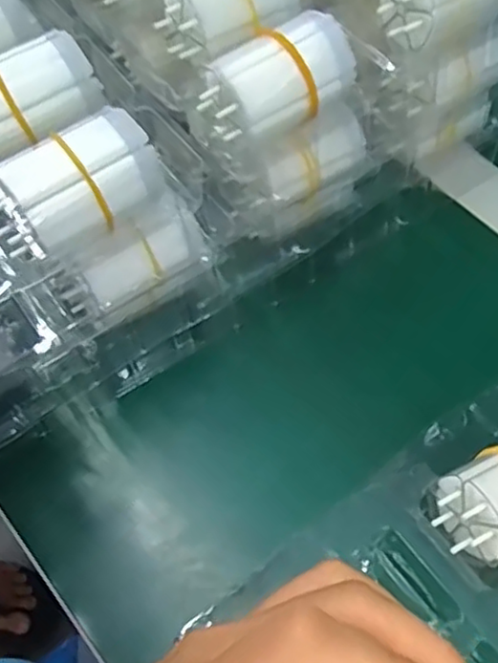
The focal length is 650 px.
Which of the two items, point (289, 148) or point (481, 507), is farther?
point (289, 148)

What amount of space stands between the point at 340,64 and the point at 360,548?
0.205 meters

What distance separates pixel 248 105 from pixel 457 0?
0.111 meters

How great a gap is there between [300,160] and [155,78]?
94 millimetres

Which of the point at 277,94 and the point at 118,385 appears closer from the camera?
the point at 277,94

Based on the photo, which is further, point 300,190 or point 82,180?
point 300,190

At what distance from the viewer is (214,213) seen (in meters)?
0.302

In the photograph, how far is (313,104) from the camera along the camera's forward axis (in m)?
0.275

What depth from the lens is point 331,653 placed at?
0.142 m

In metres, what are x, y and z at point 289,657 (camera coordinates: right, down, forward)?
(0.009, 0.074, 0.141)

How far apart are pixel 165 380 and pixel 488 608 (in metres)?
0.180

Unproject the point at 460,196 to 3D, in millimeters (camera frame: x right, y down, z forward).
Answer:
(123, -78, 379)

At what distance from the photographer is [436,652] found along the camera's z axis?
0.165 metres

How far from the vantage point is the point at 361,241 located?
359 mm

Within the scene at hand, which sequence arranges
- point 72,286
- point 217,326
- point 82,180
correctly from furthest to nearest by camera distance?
point 217,326, point 72,286, point 82,180

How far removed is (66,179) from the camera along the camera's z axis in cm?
23.5

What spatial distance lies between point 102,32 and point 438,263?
0.220 meters

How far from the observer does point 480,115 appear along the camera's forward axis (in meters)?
0.362

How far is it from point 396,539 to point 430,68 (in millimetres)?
224

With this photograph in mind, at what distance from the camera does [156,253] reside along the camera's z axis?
0.279 m

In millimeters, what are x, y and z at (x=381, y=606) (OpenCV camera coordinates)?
(36, 75, 172)

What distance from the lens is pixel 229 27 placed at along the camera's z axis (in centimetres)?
29.7

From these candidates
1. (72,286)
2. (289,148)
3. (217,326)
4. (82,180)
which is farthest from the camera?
(217,326)
